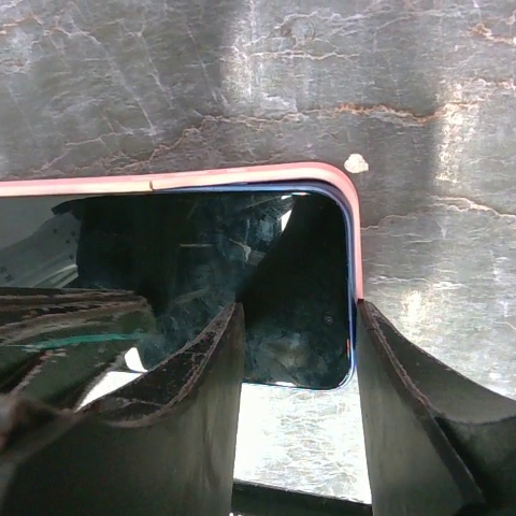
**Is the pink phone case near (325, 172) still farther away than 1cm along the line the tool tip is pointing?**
Yes

